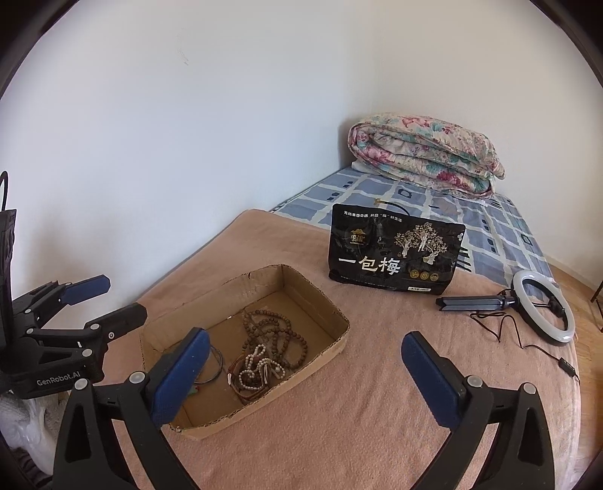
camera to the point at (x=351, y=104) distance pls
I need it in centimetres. 95.2
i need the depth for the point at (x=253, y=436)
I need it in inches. 8.7
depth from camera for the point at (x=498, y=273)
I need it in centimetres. 45.7
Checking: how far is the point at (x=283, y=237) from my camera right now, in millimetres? 550
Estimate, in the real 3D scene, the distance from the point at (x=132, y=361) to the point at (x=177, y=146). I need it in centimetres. 41.3
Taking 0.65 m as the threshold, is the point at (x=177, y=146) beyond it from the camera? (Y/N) N
